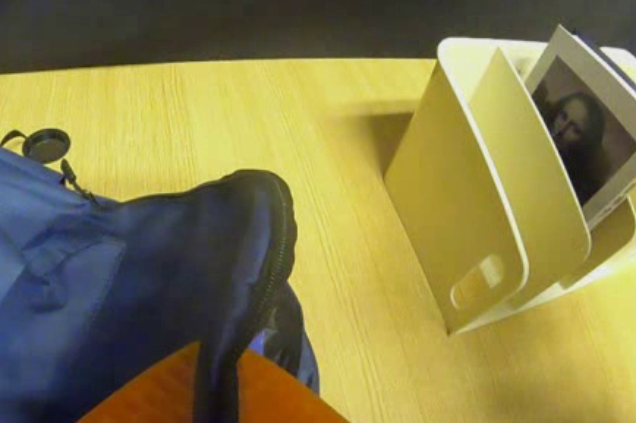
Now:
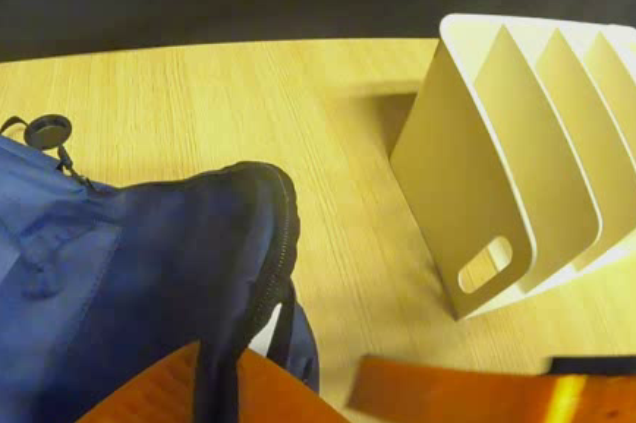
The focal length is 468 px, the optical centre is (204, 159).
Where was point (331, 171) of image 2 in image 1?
[327, 191]
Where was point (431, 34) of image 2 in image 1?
[428, 55]
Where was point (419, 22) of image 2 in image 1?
[417, 44]
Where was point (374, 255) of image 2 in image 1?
[369, 273]
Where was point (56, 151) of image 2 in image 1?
[58, 165]
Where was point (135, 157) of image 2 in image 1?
[134, 172]
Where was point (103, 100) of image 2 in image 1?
[101, 114]
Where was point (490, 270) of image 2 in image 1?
[481, 287]
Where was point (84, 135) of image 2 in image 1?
[83, 149]
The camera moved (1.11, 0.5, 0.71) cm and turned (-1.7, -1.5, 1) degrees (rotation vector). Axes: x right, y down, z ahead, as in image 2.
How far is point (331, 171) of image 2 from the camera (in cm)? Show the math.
In image 1: (327, 191)
Lens distortion: small
With the camera's turn undone = (327, 191) rotated by (1.7, 1.5, -1) degrees = (340, 175)
Parallax in x = 340 - 331 = 9 px, too small to triangulate
Depth ≈ 48.0 cm
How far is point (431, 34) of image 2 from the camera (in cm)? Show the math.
In image 1: (428, 55)
Lens distortion: too large to triangulate
Depth ≈ 60.4 cm
